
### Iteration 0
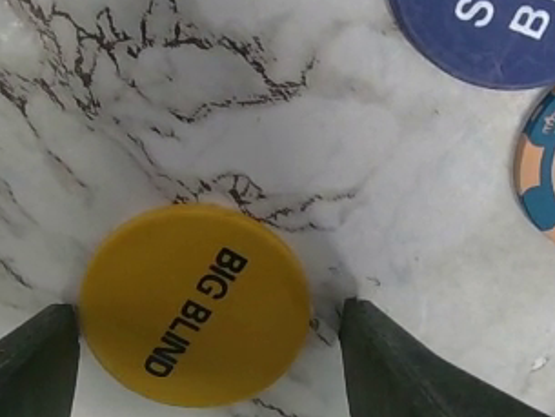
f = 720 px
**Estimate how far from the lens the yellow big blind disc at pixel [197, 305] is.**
about 0.142 m

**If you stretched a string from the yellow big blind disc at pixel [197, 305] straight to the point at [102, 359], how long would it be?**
about 0.024 m


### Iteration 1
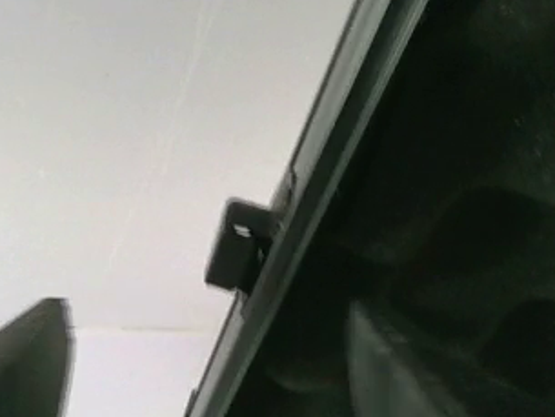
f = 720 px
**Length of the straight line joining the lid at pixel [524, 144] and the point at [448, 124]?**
about 0.014 m


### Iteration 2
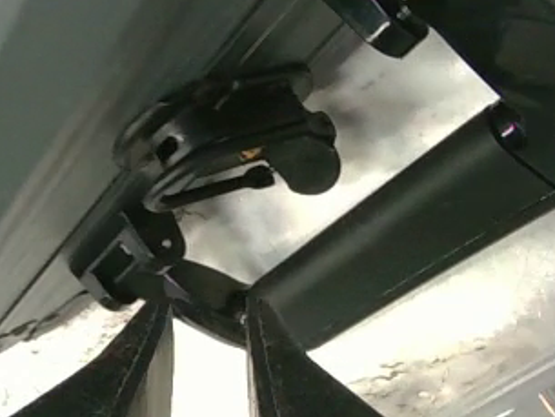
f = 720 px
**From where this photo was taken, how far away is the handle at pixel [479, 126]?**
about 0.149 m

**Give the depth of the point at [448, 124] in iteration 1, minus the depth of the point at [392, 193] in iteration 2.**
-0.039 m

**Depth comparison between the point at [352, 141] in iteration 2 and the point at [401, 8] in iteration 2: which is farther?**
the point at [352, 141] in iteration 2

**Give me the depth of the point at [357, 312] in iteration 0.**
about 0.131 m

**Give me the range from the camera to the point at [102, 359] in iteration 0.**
about 0.146 m

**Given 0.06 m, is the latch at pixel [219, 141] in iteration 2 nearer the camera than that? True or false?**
false

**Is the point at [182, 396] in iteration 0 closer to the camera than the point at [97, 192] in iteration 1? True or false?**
true

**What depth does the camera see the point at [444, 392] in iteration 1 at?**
about 0.093 m

